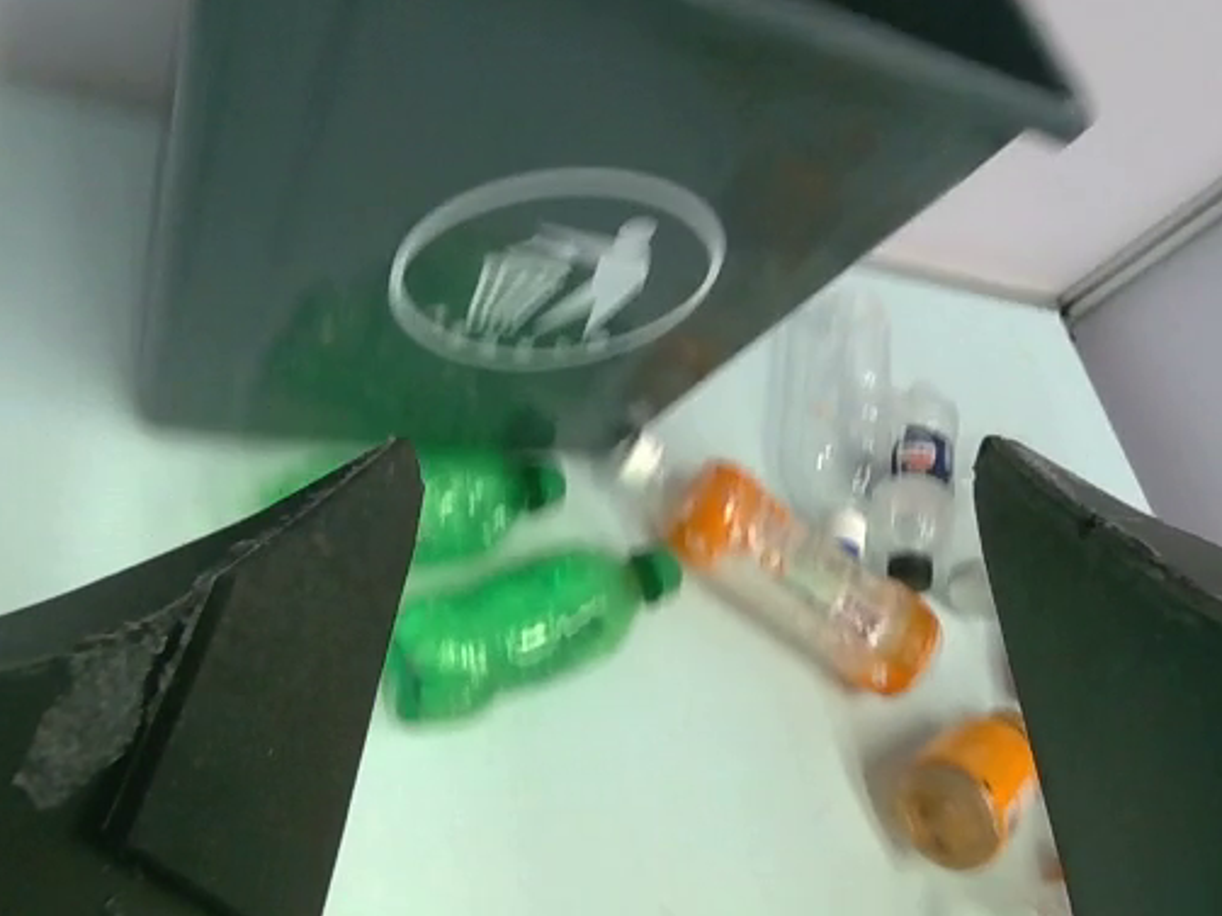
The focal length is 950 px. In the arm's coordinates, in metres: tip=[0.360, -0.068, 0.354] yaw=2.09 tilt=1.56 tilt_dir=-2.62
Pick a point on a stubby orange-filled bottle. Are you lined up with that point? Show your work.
Stubby orange-filled bottle: pixel (873, 632)
Spot straight below the gripper: (260, 858)
Gap right in the image ~ 0.293 m
Gap up in the image ~ 0.139 m
Image right, in the arm's axes = (cos(yaw), sin(yaw)) = (cos(2.09), sin(2.09)) = (-0.496, 0.868)
Image up, in the arm's axes = (-sin(yaw), cos(yaw)) = (-0.868, -0.496)
Move = gap right * image right + gap up * image up = 0.293 * (-0.496, 0.868) + 0.139 * (-0.868, -0.496) = (-0.266, 0.185) m
Goal = tip + move = (0.360, -0.068) + (-0.266, 0.185) = (0.094, 0.117) m
Length of the move = sqrt((-0.266)**2 + 0.185**2) = 0.324 m
Lined up (within 0.02 m)? 0.324 >= 0.02, so no
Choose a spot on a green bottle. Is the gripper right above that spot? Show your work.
Green bottle: pixel (511, 632)
Spot straight below the gripper: (260, 858)
Gap right in the image ~ 0.077 m
Gap up in the image ~ 0.094 m
Image right, in the arm's axes = (cos(yaw), sin(yaw)) = (cos(2.09), sin(2.09)) = (-0.496, 0.868)
Image up, in the arm's axes = (-sin(yaw), cos(yaw)) = (-0.868, -0.496)
Move = gap right * image right + gap up * image up = 0.077 * (-0.496, 0.868) + 0.094 * (-0.868, -0.496) = (-0.120, 0.020) m
Goal = tip + move = (0.360, -0.068) + (-0.120, 0.020) = (0.240, -0.048) m
Length of the move = sqrt((-0.120)**2 + 0.020**2) = 0.122 m
Lined up (within 0.02 m)? 0.122 >= 0.02, so no
